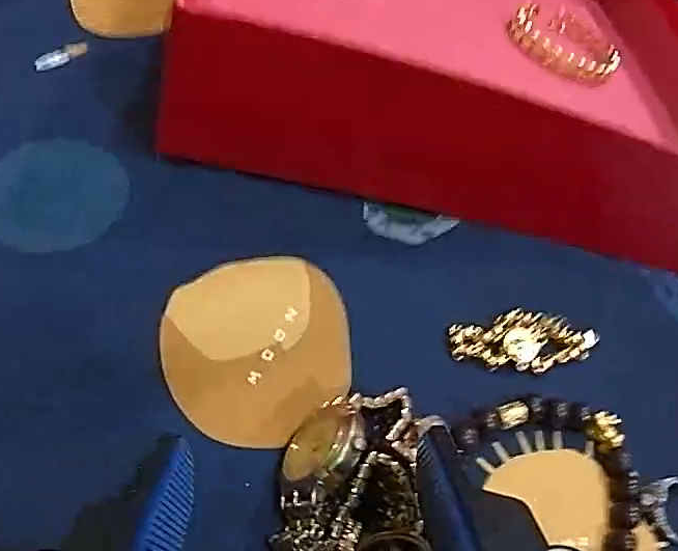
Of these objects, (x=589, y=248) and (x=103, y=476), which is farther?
(x=589, y=248)

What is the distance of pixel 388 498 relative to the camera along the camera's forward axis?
12.6 centimetres

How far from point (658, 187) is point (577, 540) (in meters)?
0.108

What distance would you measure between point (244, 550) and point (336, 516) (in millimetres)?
20

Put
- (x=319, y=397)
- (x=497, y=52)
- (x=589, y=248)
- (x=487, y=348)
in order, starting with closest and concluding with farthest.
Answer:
(x=319, y=397), (x=487, y=348), (x=589, y=248), (x=497, y=52)

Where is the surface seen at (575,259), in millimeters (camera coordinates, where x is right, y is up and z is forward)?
(77, 5, 198)

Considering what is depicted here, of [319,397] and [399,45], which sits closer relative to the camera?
[319,397]

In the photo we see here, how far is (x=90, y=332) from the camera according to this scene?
13.4 centimetres

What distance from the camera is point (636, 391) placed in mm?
175

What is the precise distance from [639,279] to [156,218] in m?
0.158

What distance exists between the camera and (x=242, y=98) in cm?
15.7

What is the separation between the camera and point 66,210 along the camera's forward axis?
5.98 inches

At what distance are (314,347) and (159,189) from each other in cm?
6.1

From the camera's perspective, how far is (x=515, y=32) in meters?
0.287

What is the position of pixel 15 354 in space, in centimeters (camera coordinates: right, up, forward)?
(-7.0, -1.7, 12.5)

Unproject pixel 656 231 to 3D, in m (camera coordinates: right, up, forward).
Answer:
(0.107, 0.015, 0.196)

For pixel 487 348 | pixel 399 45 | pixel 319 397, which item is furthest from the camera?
pixel 399 45

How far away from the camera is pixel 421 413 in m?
0.149

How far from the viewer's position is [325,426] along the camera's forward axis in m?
0.128

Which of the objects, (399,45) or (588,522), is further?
(399,45)

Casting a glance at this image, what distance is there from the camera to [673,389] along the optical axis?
0.181 m

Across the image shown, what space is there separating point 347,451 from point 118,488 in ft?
0.152

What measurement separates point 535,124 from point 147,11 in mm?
146
